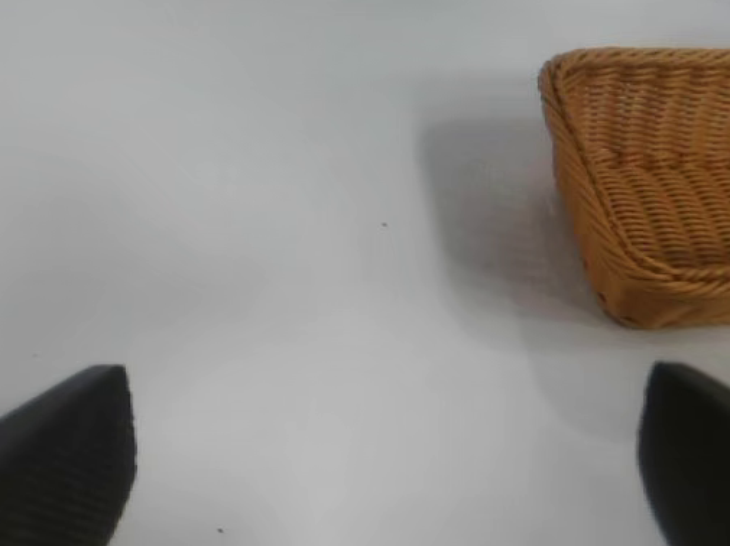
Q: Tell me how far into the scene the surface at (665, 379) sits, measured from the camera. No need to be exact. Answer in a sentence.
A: The camera is separated from the surface at (665, 379) by 113 mm.
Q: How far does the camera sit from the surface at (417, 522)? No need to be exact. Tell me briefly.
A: The camera depth at the surface at (417, 522) is 369 mm.
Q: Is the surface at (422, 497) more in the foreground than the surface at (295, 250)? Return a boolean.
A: true
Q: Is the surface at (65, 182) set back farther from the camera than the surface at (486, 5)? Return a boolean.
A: false
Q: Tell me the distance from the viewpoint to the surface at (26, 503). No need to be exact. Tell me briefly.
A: The surface at (26, 503) is at a depth of 93 mm.
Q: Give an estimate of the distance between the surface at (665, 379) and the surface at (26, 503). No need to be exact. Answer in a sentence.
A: The real-world distance between the surface at (665, 379) and the surface at (26, 503) is approximately 90 mm.
